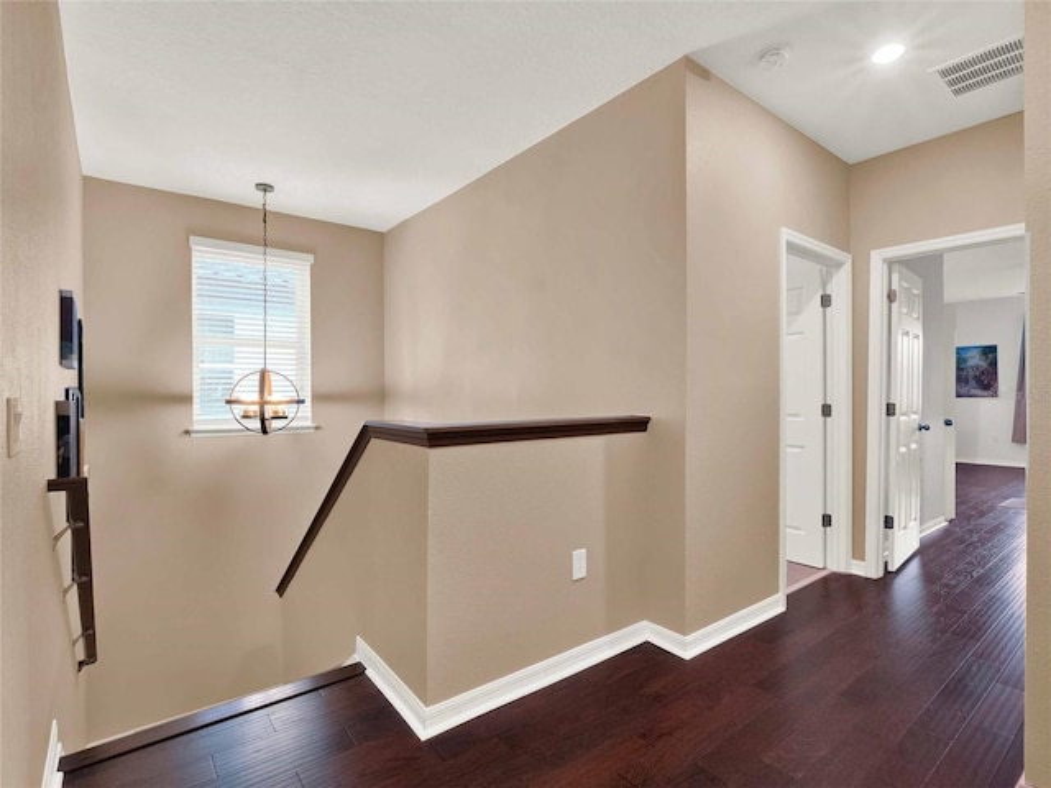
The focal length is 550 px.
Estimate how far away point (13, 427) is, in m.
1.334
